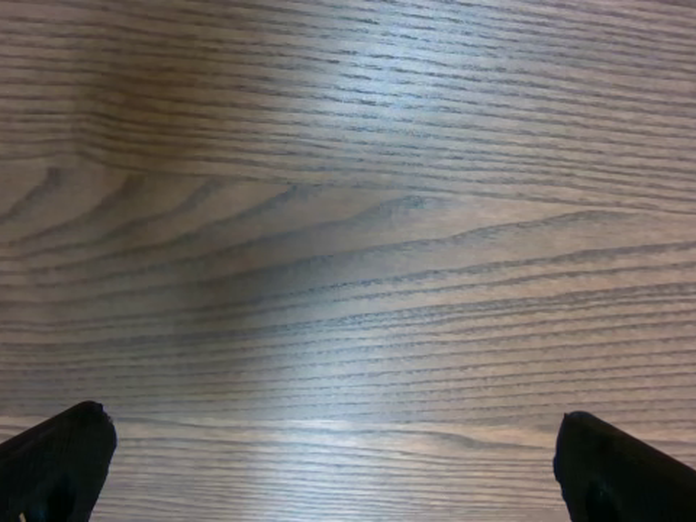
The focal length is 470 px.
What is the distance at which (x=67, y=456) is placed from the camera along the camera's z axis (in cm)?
7.9

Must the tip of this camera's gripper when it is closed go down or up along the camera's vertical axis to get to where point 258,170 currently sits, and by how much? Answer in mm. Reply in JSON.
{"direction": "up", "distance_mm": 71}

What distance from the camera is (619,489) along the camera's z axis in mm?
76

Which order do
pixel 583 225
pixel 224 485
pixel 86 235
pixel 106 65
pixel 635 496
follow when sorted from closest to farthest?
pixel 635 496 → pixel 106 65 → pixel 86 235 → pixel 583 225 → pixel 224 485

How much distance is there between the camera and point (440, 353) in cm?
23.1

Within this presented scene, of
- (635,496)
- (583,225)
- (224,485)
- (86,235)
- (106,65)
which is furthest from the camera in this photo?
(224,485)

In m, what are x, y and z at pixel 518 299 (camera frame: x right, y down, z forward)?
(0.080, 0.018, 0.225)

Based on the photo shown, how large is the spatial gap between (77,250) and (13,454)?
14.5cm

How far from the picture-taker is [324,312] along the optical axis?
21.6 centimetres

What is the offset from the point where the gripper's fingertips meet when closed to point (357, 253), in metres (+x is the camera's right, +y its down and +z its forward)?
(0.008, -0.037, 0.112)

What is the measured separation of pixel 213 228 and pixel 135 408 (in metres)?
0.101

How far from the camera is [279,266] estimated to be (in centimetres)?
20.6

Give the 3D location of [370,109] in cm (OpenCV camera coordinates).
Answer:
(0.9, -6.0, 18.6)

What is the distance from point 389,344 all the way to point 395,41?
0.132m

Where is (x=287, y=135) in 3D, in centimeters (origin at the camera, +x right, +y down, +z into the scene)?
(-2.4, -5.0, 18.6)

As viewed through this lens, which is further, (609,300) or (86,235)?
(609,300)

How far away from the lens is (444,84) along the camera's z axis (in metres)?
0.186

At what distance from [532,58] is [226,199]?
13.4 cm

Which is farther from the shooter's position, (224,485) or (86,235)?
(224,485)

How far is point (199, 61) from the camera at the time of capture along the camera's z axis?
173mm

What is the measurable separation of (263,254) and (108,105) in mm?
83

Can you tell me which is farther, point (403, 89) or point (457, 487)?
point (457, 487)

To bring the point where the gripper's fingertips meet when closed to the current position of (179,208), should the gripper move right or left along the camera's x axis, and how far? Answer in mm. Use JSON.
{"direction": "left", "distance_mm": 66}

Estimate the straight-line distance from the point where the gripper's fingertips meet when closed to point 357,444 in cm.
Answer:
16.4

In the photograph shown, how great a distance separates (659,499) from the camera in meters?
0.068

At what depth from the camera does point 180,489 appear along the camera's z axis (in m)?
0.246

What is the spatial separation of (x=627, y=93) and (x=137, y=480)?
0.293 m
